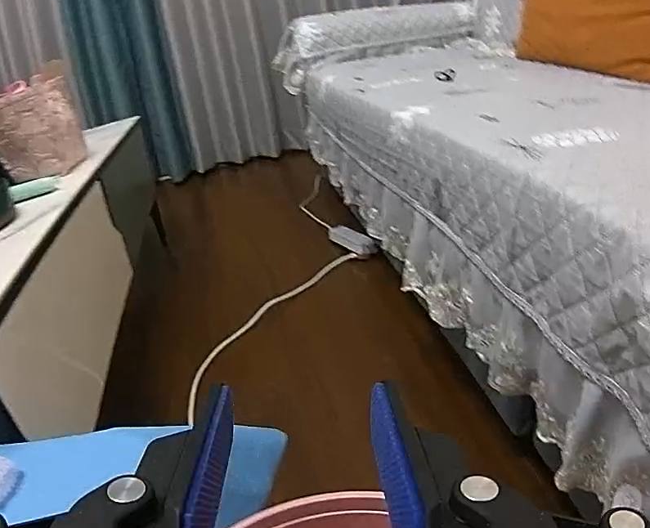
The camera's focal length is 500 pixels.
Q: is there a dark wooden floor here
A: Yes
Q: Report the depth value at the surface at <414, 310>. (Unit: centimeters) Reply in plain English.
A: Its depth is about 100.3 centimeters.
